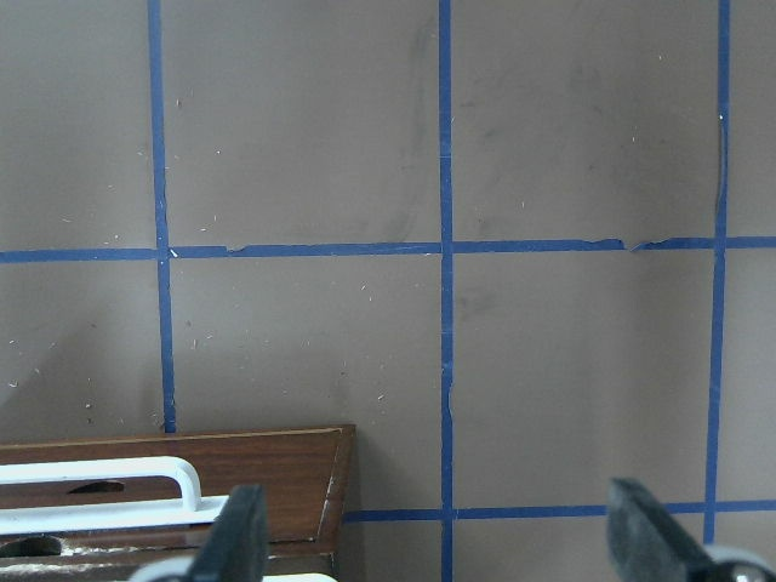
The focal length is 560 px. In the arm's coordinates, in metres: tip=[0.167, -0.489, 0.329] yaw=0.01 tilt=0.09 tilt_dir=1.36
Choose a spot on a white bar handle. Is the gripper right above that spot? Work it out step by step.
White bar handle: pixel (173, 467)
Going straight down, the gripper lands at: (400, 353)
Offset right in the image ≈ -0.151 m
Offset up in the image ≈ -0.054 m
Image right, in the arm's axes = (cos(yaw), sin(yaw)) = (cos(0.01), sin(0.01)) = (1.000, 0.010)
Image up, in the arm's axes = (-sin(yaw), cos(yaw)) = (-0.010, 1.000)
Move = offset right × image right + offset up × image up = -0.151 × (1.000, 0.010) + (-0.054) × (-0.010, 1.000) = (-0.150, -0.056) m
New position = tip + move = (0.167, -0.489) + (-0.150, -0.056) = (0.017, -0.545) m
Length of the move = √((-0.150)² + (-0.056)²) = 0.160 m
Lined up (within 0.02 m)? 0.160 ≥ 0.02, so no
